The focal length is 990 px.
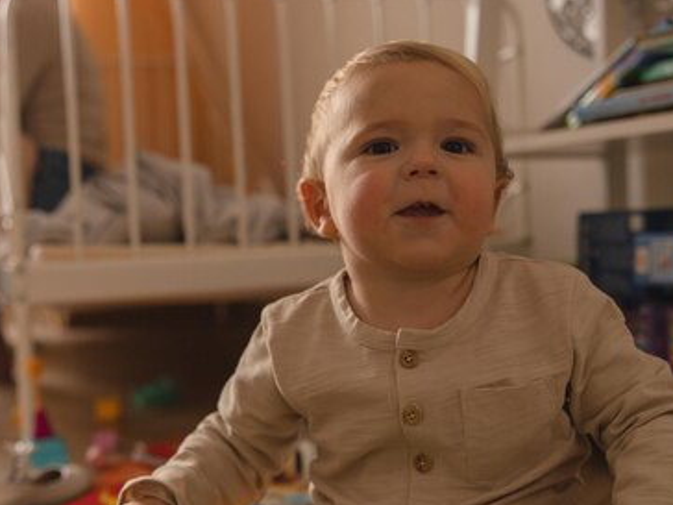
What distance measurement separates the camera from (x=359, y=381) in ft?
2.44

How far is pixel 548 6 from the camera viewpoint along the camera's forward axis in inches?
75.6

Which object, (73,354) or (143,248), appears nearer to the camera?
(143,248)

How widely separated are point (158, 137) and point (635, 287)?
159 cm

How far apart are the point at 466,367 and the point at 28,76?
1.31m

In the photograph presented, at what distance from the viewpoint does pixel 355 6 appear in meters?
2.30

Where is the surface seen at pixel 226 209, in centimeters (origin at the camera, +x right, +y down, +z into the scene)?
(-18, -7, 166)

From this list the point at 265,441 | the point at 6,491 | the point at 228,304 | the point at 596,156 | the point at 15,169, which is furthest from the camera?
the point at 228,304

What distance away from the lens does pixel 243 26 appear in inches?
96.0

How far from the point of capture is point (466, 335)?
740 millimetres

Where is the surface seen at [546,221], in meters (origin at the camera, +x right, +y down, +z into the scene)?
(0.41, -0.06, 1.98)

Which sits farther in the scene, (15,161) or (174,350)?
(174,350)

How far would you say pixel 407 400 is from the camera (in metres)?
0.73

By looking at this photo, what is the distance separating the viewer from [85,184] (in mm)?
1651

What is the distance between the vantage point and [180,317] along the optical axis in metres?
3.05

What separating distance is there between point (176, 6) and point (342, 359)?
921mm

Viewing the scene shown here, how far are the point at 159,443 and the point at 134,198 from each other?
1.27 feet

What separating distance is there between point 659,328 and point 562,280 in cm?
76

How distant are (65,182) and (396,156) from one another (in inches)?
46.5

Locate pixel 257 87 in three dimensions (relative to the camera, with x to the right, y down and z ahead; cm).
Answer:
(-19, -40, 240)

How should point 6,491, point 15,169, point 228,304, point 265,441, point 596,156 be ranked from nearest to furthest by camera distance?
point 265,441
point 6,491
point 15,169
point 596,156
point 228,304

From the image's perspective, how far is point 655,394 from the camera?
69cm
